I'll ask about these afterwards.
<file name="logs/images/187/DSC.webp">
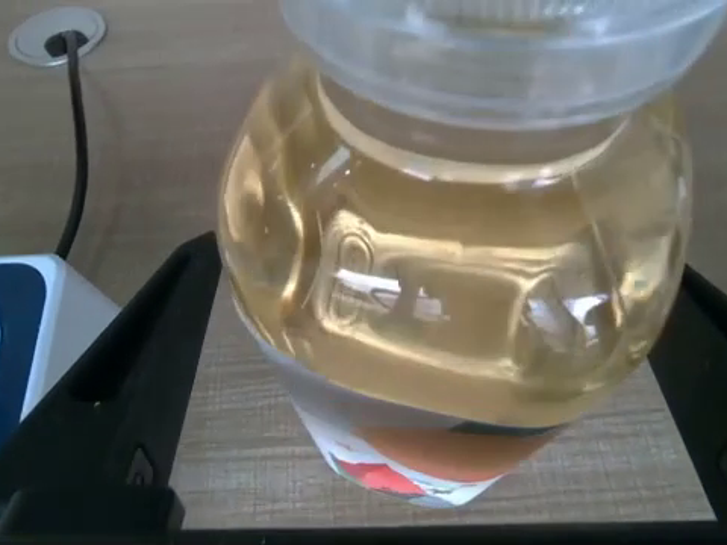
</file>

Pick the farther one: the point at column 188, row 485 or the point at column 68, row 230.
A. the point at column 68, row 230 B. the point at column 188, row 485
A
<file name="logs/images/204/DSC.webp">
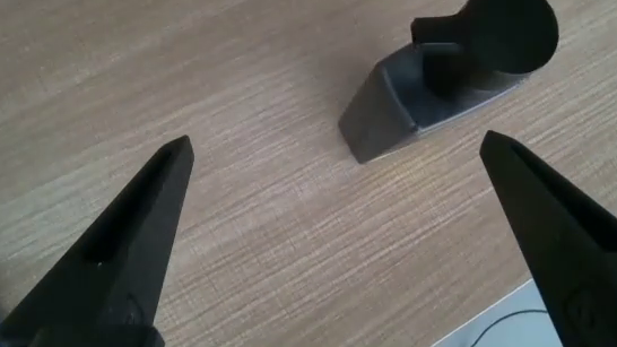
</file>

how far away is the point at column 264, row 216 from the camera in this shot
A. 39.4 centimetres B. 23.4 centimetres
B
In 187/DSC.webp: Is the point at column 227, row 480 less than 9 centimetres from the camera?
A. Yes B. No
B
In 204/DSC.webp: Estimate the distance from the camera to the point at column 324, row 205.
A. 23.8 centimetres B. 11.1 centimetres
A
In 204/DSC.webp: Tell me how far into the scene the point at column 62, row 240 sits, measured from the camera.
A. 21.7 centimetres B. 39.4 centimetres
A
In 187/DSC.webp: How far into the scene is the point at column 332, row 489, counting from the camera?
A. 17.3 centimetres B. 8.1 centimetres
A
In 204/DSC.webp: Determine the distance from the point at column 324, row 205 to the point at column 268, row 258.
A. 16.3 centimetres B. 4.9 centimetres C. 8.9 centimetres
B
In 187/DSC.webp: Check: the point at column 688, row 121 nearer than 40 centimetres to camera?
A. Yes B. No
A
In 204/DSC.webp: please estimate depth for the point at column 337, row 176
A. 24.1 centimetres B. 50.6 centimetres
A
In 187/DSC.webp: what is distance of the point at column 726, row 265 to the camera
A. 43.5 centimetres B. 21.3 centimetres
B
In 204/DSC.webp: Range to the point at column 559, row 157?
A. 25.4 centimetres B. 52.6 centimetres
A
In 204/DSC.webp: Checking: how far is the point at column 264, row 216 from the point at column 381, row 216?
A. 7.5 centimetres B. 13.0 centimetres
A
